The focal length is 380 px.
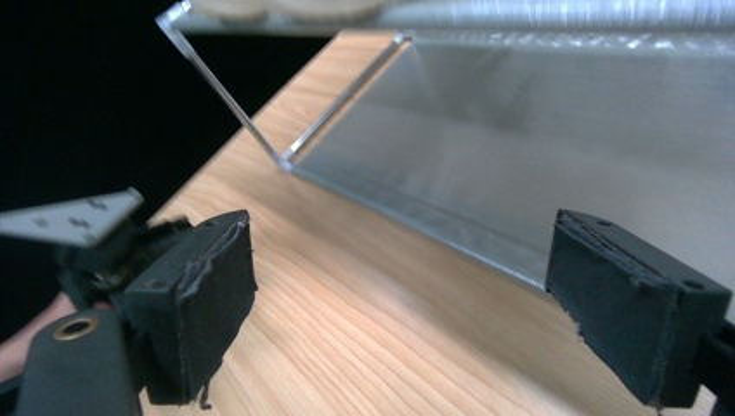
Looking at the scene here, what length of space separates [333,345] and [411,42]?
40.8 centimetres

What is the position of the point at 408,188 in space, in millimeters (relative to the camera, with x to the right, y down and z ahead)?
(39, -19, 360)

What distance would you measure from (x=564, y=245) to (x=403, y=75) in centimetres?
43.1

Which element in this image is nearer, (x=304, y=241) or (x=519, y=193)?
(x=519, y=193)

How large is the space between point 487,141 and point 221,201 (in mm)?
350

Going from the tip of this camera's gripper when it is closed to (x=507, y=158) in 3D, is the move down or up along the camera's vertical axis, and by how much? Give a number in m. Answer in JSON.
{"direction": "up", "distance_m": 0.049}

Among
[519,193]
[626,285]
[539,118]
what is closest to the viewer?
[626,285]

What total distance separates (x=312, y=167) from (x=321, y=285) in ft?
0.532

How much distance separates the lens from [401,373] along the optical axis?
0.863ft

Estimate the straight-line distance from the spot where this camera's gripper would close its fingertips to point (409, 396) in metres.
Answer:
0.185

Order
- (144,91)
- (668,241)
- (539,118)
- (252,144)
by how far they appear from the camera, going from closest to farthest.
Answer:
(668,241)
(539,118)
(252,144)
(144,91)

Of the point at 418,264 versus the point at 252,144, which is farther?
the point at 252,144

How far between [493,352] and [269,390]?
0.180 metres

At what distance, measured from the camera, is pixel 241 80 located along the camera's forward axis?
2.418 feet

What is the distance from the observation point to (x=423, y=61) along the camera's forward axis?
475 millimetres

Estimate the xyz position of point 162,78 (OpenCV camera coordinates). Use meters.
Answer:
(-0.381, -0.240, 0.697)

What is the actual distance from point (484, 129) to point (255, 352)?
0.294 metres

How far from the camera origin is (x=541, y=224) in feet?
0.911

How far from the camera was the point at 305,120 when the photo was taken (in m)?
0.528

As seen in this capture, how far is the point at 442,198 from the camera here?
0.333m

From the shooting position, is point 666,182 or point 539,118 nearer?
point 666,182

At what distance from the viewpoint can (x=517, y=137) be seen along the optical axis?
33.5 cm

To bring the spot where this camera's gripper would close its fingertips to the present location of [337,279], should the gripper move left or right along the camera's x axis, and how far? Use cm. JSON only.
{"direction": "left", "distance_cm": 3.5}

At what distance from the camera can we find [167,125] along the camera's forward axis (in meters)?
0.730

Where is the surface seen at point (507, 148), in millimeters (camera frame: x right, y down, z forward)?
(124, -53, 334)

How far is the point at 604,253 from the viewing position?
7.4cm

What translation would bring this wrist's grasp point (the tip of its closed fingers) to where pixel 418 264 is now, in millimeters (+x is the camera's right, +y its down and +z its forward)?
(33, 40, 196)
